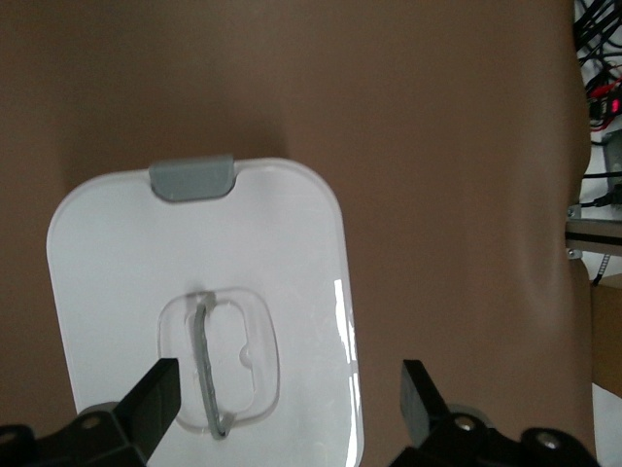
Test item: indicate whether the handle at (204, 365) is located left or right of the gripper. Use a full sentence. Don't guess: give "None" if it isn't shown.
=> Relative to the gripper, the handle at (204, 365) is on the left.
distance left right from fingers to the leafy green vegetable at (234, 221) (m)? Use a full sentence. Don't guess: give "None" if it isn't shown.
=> None
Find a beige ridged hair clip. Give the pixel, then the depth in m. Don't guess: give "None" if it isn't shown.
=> None
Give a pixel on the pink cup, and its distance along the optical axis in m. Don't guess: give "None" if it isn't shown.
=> None
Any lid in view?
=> yes
